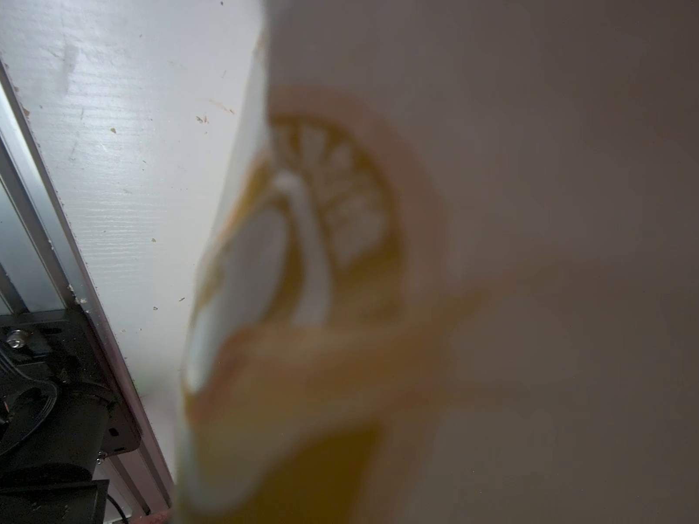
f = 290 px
### Straight-line distance, the surface at (78, 150) to the surface at (111, 260)?
7.4 centimetres

### dist the surface at (205, 249) to the surface at (20, 64)?
12.8 centimetres

### Determine whether the surface at (388, 422) or the surface at (142, 161) is closer to the camera.
the surface at (388, 422)

